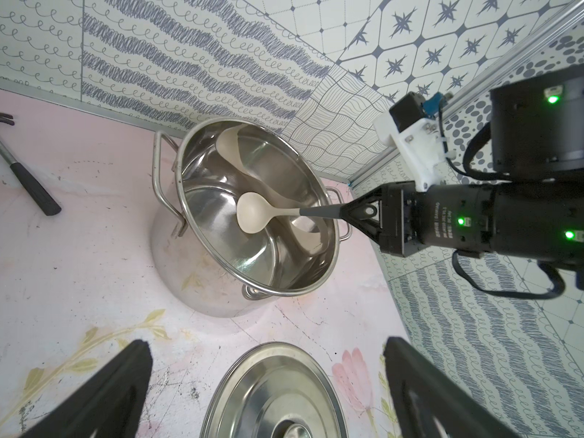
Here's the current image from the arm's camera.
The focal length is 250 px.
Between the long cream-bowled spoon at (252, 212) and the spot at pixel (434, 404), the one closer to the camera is the spot at pixel (434, 404).
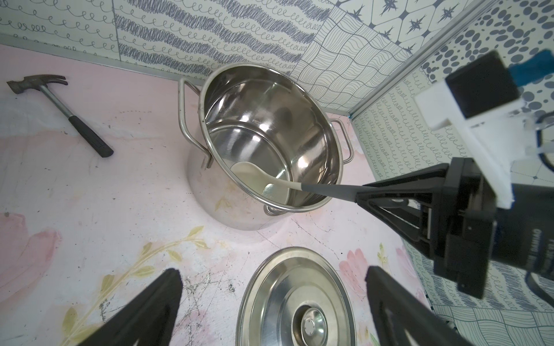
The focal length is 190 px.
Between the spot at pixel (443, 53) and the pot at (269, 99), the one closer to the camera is the pot at (269, 99).
